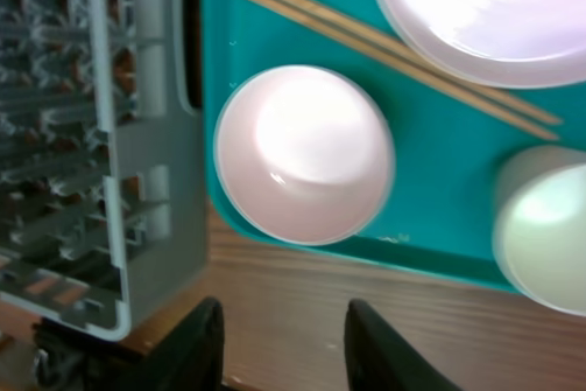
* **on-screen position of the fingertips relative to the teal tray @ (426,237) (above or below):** Below.
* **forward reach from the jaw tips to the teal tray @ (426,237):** 0.17 m.
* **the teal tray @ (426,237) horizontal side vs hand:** Right.
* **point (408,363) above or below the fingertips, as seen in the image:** Below.
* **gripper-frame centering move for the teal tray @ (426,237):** 0.11 m right, 0.08 m down.
